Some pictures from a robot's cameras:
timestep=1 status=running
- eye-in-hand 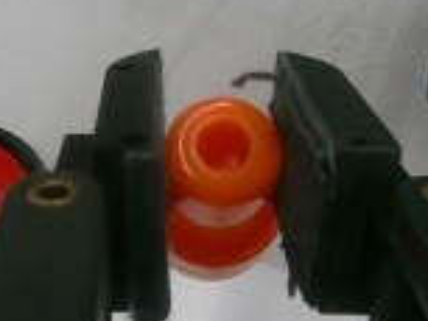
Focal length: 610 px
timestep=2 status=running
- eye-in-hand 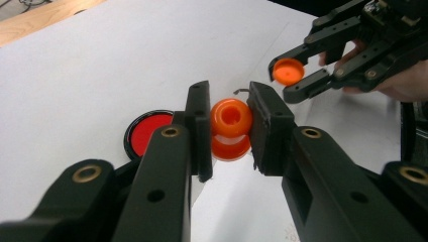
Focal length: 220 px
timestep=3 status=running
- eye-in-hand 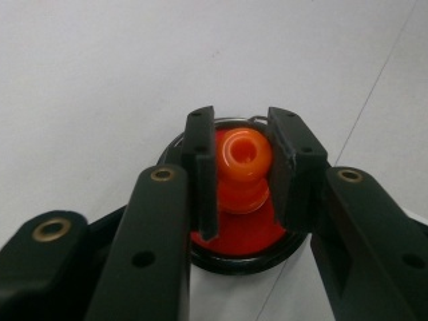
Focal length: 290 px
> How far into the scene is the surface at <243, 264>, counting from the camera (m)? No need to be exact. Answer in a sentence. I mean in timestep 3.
It's roughly 0.11 metres from the lens.
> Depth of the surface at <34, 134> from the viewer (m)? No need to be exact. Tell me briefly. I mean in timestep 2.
0.21 metres from the camera.
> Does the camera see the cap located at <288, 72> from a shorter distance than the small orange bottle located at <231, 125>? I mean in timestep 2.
No.
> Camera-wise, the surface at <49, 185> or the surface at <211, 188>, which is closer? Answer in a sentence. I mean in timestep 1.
That's the surface at <49, 185>.
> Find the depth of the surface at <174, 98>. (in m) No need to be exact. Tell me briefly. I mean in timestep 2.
About 0.26 metres.
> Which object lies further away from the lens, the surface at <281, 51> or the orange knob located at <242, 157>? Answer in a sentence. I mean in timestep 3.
I think the surface at <281, 51>.
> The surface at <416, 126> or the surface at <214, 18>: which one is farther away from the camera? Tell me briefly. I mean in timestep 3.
The surface at <214, 18>, by depth.
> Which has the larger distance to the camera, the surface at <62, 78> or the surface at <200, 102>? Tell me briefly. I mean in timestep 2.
Probably the surface at <62, 78>.
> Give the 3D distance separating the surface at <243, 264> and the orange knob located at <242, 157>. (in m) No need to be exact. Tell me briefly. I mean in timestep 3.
Best guess: 0.04 metres.
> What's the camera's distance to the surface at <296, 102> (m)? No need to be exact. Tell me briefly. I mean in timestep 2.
About 0.19 metres.
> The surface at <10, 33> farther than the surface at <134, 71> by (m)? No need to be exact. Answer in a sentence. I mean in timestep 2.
The surface at <10, 33> is farther by 0.05 metres.
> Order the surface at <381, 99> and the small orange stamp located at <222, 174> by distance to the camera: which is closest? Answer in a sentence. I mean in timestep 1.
The small orange stamp located at <222, 174> is closer to the camera.
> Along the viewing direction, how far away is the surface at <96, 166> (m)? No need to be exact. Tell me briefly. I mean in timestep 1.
0.08 metres, roughly.
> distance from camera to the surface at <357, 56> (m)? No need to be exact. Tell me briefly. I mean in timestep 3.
Somewhere near 0.17 metres.
